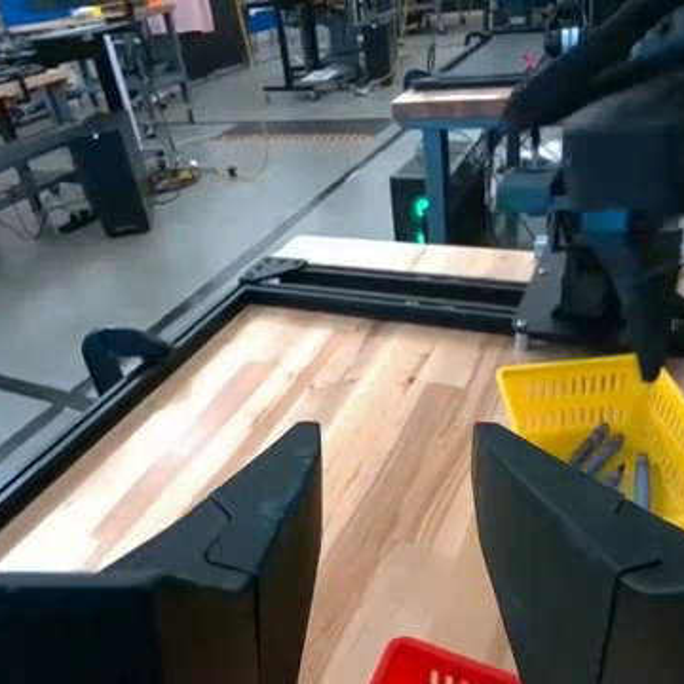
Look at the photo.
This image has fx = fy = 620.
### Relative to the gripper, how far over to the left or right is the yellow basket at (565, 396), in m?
Roughly 0.149 m to the right.

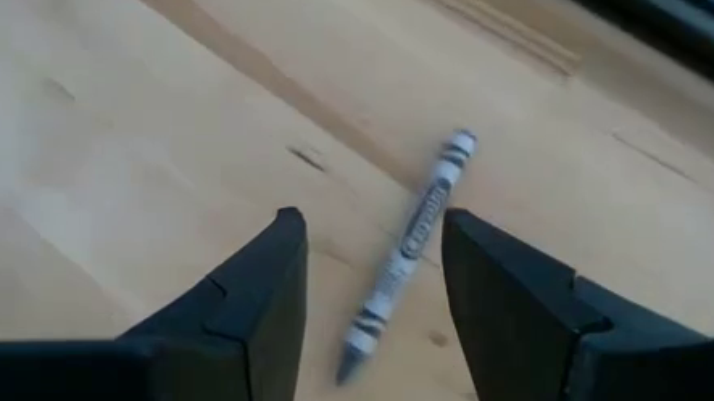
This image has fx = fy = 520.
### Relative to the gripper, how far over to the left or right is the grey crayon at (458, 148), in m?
Roughly 0.032 m to the right.

